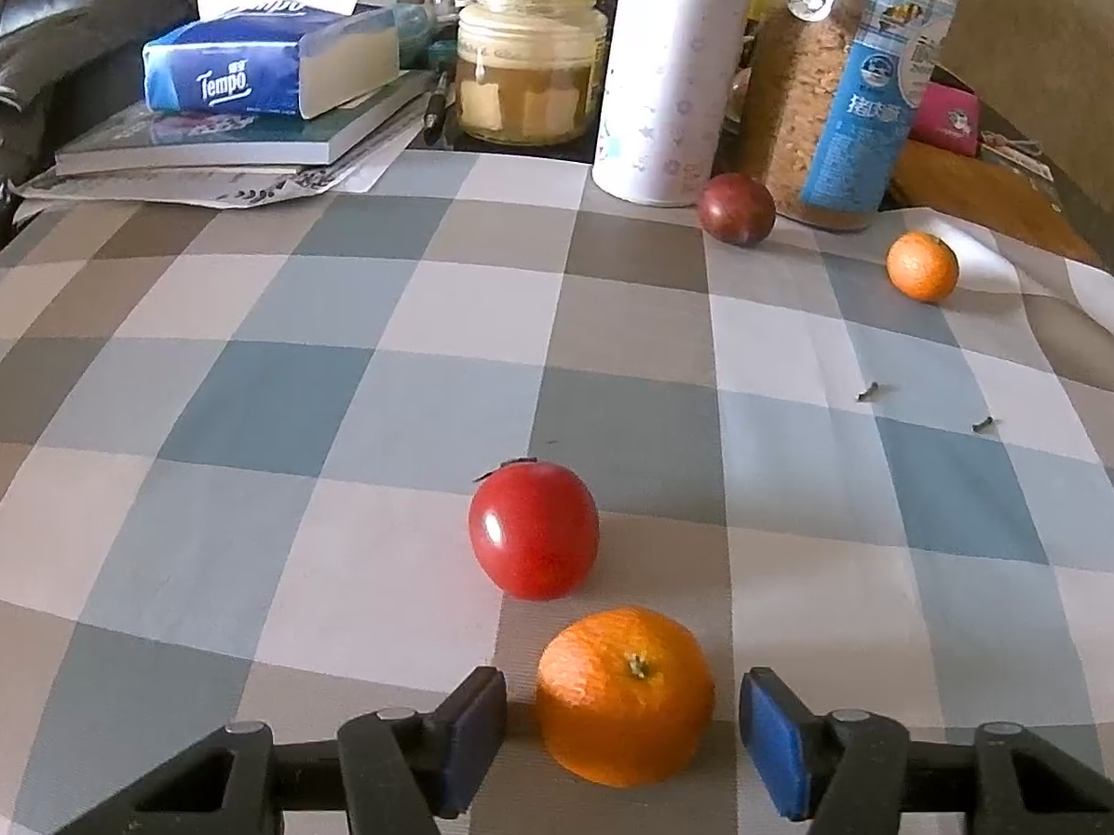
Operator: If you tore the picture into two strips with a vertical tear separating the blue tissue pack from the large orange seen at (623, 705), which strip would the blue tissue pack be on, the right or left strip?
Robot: left
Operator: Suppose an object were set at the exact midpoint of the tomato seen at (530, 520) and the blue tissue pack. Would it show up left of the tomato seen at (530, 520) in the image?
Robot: yes
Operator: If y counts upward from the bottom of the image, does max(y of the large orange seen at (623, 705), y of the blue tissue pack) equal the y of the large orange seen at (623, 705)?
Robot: no
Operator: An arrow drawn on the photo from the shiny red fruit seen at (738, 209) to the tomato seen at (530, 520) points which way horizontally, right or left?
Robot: left
